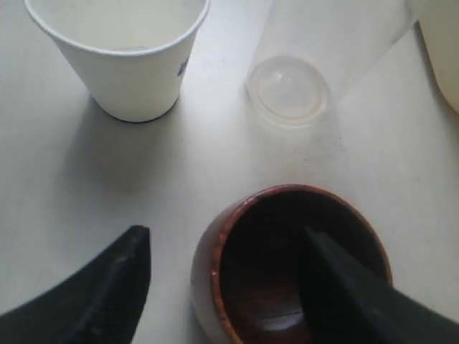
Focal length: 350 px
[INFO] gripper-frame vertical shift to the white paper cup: Up 2.2 in
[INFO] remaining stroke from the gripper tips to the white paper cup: 2.1 in
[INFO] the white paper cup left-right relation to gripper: Left
